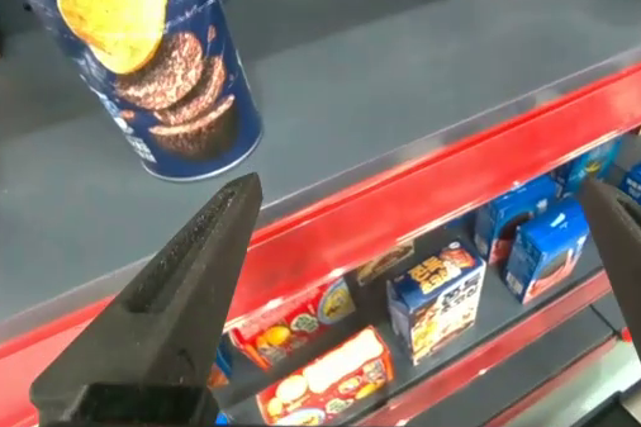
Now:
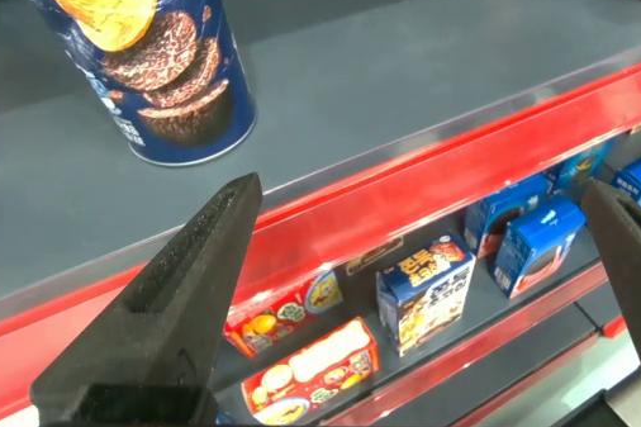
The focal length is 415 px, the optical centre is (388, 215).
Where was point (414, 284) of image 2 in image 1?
[425, 291]
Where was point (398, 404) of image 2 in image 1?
[414, 413]
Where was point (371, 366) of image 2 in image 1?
[386, 375]
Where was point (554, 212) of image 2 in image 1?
[563, 215]
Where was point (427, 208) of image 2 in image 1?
[435, 212]
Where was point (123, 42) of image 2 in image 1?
[133, 64]
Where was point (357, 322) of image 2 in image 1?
[370, 331]
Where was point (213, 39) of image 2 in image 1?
[218, 57]
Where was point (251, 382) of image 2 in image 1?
[266, 393]
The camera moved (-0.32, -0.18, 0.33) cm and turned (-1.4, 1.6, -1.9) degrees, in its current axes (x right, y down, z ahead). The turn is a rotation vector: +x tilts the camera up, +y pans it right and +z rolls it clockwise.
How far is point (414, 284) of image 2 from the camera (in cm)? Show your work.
In image 1: (425, 291)
Lens distortion: small
Without the rotation = (425, 291) rotated by (1.4, -1.6, 1.9) degrees = (411, 281)
Disparity in x = 411 − 414 = -3 px, too small to triangulate
Depth ≈ 45.3 cm
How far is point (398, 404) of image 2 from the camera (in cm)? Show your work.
In image 1: (414, 413)
Lens distortion: small
Without the rotation = (414, 413) rotated by (1.4, -1.6, 1.9) degrees = (396, 401)
Disparity in y = 401 − 404 = -3 px, too small to triangulate
Depth ≈ 61.0 cm
